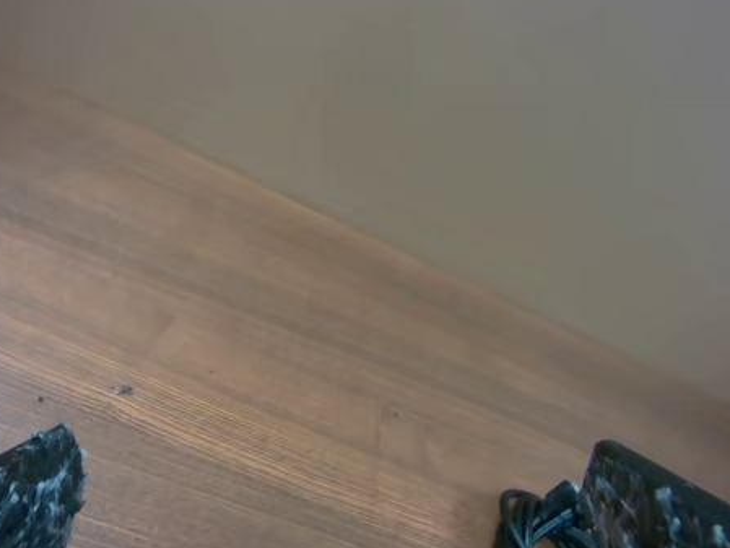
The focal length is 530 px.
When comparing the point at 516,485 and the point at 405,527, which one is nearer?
the point at 405,527

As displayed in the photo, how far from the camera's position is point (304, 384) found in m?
0.37

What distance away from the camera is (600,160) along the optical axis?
58.6cm

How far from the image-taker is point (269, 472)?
294mm

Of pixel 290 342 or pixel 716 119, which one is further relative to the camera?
pixel 716 119

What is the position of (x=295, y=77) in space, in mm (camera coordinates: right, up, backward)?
(-75, 210, -558)

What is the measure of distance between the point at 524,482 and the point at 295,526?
19.6 cm

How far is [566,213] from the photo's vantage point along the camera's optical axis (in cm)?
61.6

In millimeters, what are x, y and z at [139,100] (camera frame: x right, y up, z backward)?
(-253, 194, -575)

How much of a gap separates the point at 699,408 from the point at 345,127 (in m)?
0.56

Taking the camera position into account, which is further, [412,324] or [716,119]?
[716,119]

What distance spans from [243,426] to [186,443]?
0.123 ft

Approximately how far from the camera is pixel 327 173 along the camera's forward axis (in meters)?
0.61

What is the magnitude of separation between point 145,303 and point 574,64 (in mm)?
471

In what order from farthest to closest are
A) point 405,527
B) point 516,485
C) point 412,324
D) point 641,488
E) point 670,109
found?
1. point 670,109
2. point 412,324
3. point 516,485
4. point 405,527
5. point 641,488

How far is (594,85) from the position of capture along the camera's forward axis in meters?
0.55

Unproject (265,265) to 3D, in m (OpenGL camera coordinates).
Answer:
(-0.090, 0.007, -0.470)

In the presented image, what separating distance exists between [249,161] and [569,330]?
0.45 m

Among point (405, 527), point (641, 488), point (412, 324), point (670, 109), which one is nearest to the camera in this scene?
point (641, 488)

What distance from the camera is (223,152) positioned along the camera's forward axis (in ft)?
1.97

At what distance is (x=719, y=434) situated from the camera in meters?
0.63

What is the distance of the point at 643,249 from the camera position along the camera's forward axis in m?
0.63

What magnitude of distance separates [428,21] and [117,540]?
50.8 centimetres
